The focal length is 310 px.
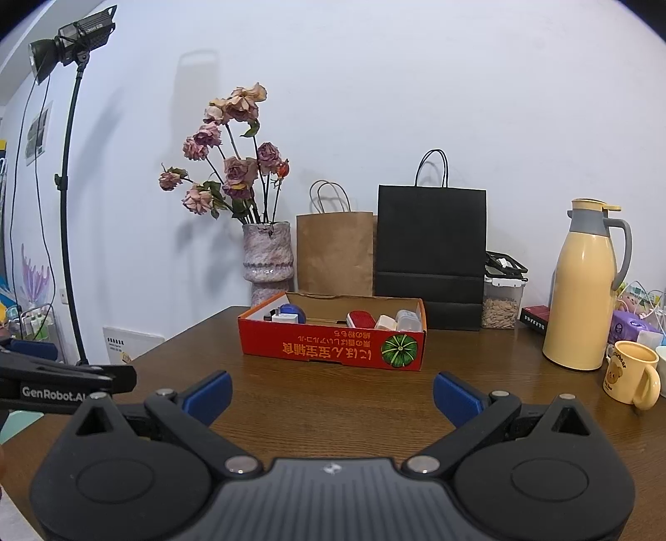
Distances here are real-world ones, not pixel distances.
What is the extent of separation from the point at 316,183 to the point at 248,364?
51.7 centimetres

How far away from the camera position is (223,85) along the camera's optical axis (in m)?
0.764

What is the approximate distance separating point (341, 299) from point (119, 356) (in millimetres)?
1084

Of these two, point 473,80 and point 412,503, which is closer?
point 412,503

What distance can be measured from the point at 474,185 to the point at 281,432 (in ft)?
2.364

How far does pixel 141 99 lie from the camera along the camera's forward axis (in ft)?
2.706

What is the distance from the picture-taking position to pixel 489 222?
28.28 inches

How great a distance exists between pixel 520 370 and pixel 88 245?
158.5 centimetres

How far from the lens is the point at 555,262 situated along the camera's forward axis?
27.42 inches

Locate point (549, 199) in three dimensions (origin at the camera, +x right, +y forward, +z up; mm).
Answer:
(583, 660, 276)

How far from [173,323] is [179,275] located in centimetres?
18.4

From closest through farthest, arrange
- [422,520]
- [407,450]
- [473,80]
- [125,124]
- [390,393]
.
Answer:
[422,520], [407,450], [390,393], [473,80], [125,124]

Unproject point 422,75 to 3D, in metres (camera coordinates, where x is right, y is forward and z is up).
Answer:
(0.238, 0.650, 0.611)

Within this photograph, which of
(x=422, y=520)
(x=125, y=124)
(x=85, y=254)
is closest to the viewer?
(x=422, y=520)

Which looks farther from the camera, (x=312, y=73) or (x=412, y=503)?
(x=312, y=73)

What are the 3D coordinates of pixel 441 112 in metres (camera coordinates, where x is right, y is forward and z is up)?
(0.280, 0.671, 0.496)

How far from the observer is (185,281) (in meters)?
0.957

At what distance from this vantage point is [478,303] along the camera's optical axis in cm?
65.6

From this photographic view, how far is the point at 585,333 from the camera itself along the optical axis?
416mm

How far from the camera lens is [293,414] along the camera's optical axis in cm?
37.8

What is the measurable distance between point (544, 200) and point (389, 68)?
55.5 centimetres

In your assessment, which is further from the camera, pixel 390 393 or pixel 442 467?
pixel 390 393

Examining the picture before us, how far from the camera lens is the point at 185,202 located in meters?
0.635
